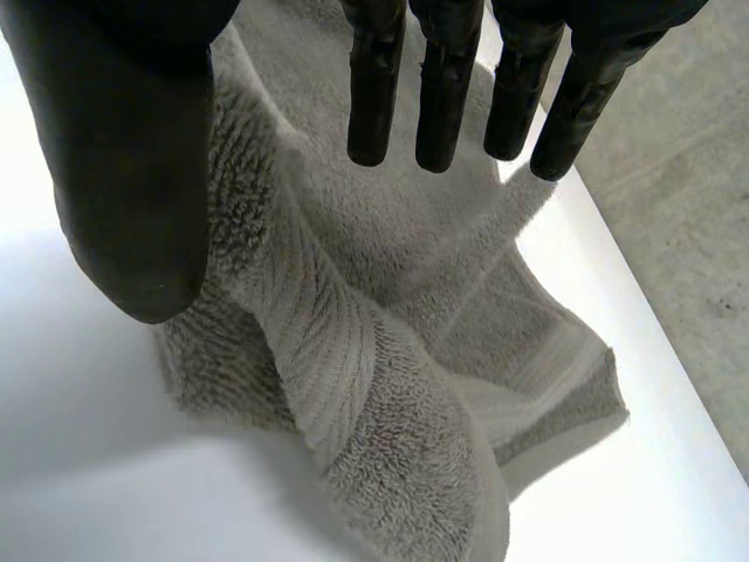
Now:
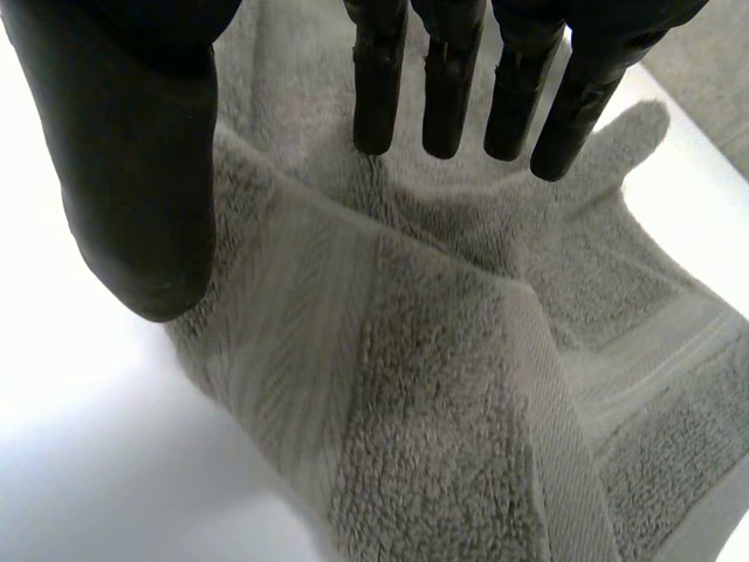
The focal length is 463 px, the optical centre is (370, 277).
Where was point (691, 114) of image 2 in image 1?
[576, 164]
